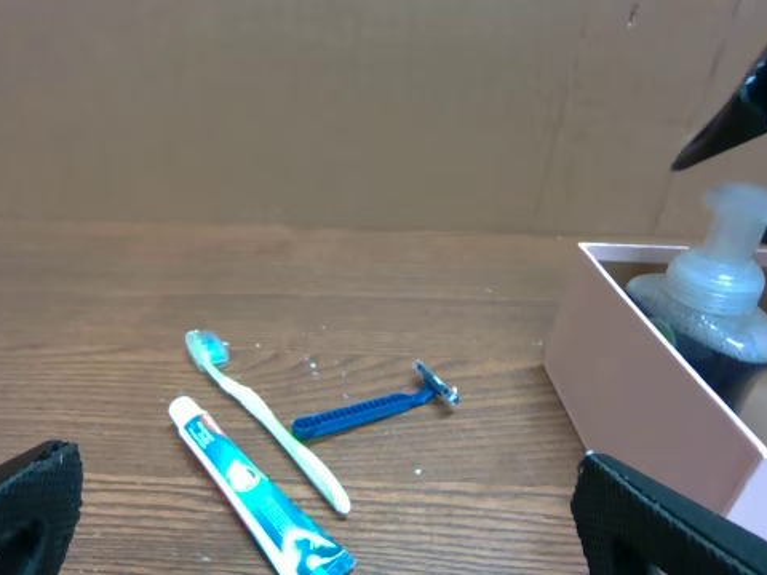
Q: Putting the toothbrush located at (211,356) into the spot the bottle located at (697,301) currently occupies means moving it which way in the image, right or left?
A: right
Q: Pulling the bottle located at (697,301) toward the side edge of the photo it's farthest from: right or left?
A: left
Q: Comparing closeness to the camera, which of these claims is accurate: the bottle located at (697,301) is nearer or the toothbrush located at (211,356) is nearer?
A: the bottle is nearer
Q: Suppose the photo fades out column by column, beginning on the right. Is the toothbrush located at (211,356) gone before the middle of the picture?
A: no
